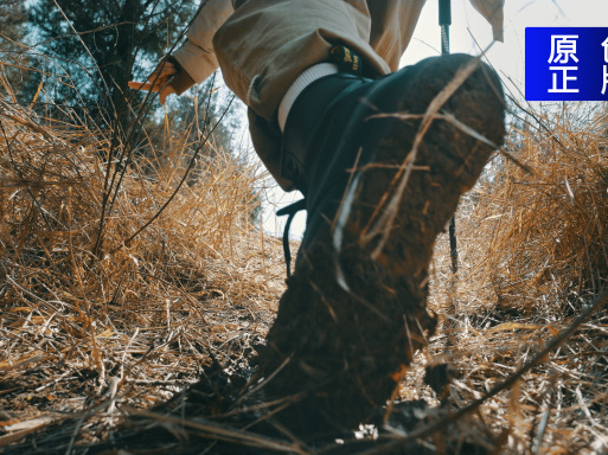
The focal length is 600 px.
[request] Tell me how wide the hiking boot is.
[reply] 11.5 centimeters
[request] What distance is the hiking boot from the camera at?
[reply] 41.3 centimeters
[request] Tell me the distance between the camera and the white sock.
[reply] 57.1 centimeters
